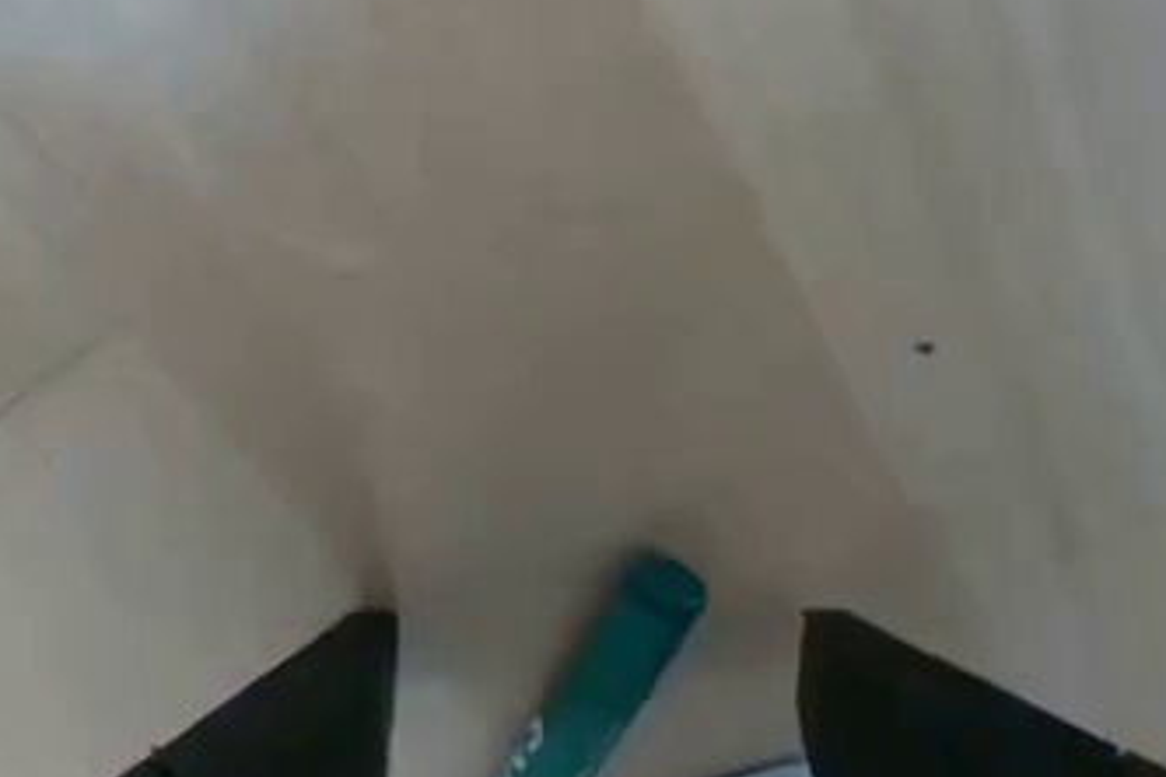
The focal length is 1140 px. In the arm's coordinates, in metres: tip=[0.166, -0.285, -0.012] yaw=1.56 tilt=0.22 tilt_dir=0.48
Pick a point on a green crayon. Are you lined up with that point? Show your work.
Green crayon: pixel (540, 775)
Where the gripper would land: (600, 670)
Error right in the picture ≈ -0.007 m
Error up in the picture ≈ -0.008 m
Picture right, in the arm's axes = (cos(yaw), sin(yaw)) = (cos(1.56), sin(1.56)) = (0.011, 1.000)
Picture up, in the arm's axes = (-sin(yaw), cos(yaw)) = (-1.000, 0.011)
Move = error right · picture right + error up · picture up = -0.007 · (0.011, 1.000) + (-0.008) · (-1.000, 0.011) = (0.008, -0.007) m
Target = tip + move = (0.166, -0.285) + (0.008, -0.007) = (0.174, -0.292) m
Distance to move = √(0.008² + (-0.007)²) = 0.011 m
Lined up (within 0.02 m)? 0.011 < 0.02, so yes
